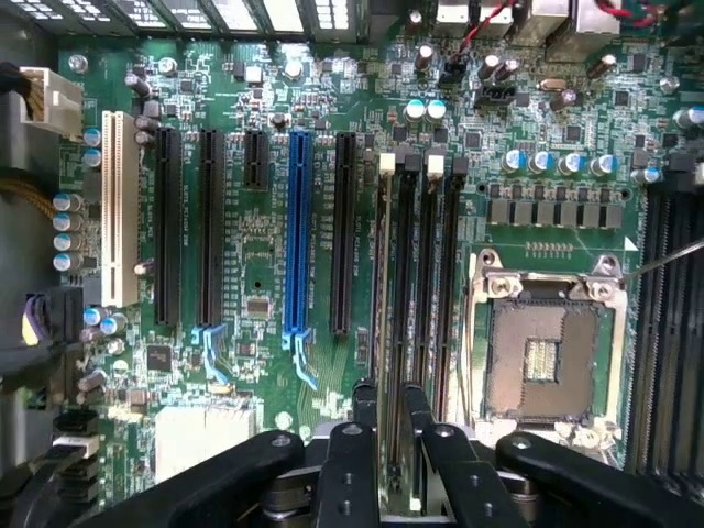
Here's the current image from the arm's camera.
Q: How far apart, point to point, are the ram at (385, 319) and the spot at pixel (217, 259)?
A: The distance is about 8.3 centimeters.
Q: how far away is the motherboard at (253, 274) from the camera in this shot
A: About 20.4 centimeters from the camera.
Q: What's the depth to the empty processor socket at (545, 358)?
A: Roughly 20.2 centimeters from the viewpoint.
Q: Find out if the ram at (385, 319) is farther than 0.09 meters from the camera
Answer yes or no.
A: Yes.
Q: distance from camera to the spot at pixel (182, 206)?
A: It's about 20.1 centimeters away.
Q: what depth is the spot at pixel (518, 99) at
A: Depth: 19.5 centimeters.
